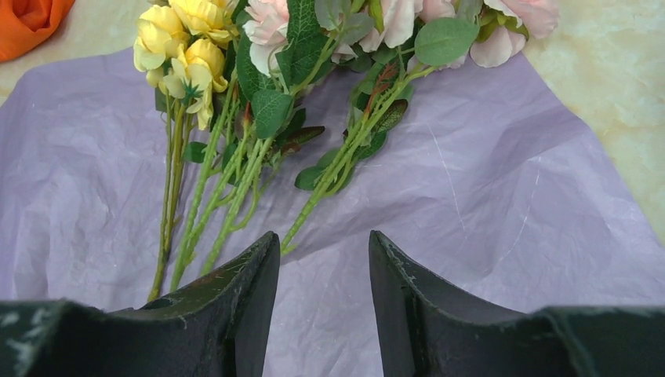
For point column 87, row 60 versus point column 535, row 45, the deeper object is point column 87, row 60.
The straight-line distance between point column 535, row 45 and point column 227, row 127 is 25.0 cm.
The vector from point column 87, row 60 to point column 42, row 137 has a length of 9.1 cm.
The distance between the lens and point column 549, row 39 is 25.9 cm.
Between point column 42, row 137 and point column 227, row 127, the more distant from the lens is point column 42, row 137.
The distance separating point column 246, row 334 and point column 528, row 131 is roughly 24.3 cm.
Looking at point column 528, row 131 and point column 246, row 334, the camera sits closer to point column 246, row 334.
